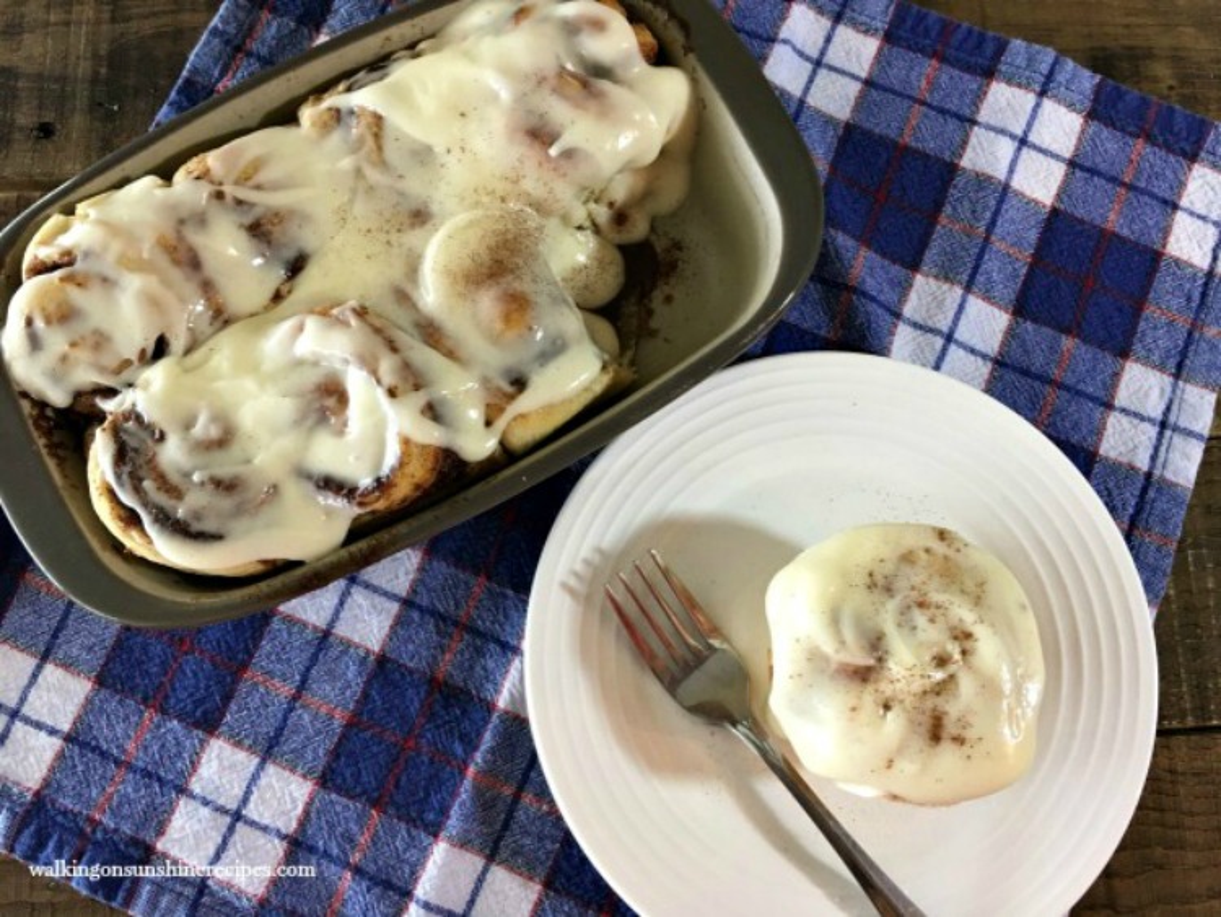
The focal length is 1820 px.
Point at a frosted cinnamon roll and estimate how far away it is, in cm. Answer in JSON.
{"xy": [904, 665], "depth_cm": 53.5}
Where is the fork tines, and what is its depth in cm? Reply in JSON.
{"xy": [663, 619], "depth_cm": 56.1}
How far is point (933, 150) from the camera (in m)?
0.61
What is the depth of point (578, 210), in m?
0.53
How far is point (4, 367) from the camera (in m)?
0.49
